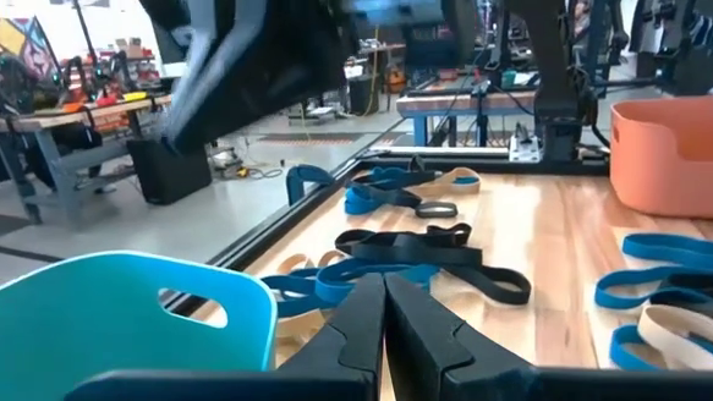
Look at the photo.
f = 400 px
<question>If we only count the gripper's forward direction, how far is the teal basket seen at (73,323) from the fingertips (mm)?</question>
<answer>About 130 millimetres, forward only.</answer>
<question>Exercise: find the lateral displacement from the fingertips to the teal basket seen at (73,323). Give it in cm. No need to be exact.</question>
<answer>For the teal basket seen at (73,323): 20 centimetres left.</answer>
